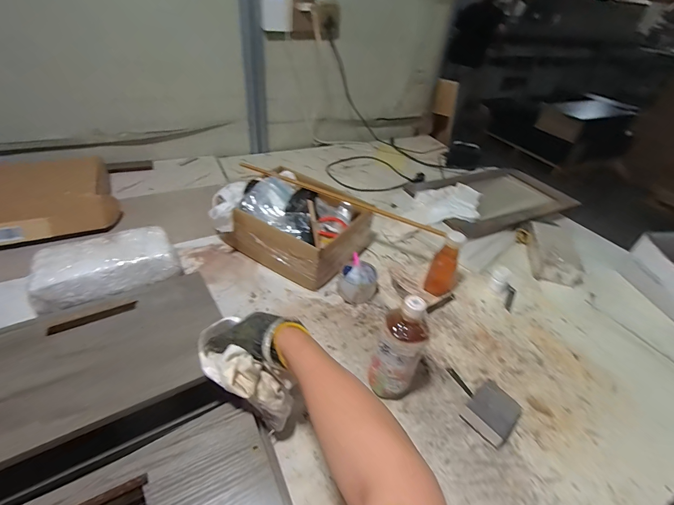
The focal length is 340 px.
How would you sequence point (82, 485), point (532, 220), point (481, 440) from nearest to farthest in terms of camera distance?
point (82, 485), point (481, 440), point (532, 220)

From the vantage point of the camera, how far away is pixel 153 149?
1.271 metres

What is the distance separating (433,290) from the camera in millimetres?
803

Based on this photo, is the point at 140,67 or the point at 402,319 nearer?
the point at 402,319

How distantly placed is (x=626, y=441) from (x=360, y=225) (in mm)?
625

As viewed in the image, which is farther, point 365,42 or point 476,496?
point 365,42

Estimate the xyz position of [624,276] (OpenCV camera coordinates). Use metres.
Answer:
(0.755, 0.063, 0.879)

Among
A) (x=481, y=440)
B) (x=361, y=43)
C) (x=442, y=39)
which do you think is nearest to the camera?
(x=481, y=440)

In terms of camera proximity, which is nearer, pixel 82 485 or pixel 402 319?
pixel 82 485

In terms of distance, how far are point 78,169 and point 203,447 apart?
0.832 meters

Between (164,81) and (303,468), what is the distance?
1.137m

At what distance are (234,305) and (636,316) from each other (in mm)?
952

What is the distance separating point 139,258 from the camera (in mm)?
666

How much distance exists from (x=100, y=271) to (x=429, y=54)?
1.449 meters

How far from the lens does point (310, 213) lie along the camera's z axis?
772 millimetres

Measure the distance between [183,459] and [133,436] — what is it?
5.51 inches

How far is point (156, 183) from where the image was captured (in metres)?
1.154

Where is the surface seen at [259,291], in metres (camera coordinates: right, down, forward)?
(-0.174, 0.088, 0.752)

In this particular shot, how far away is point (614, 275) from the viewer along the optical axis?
894mm

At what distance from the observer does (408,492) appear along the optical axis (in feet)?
0.754

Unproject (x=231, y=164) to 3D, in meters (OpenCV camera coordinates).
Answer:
(-0.411, -0.343, 1.299)

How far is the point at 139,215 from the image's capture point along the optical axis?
972 mm

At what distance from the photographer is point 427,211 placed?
3.325 ft
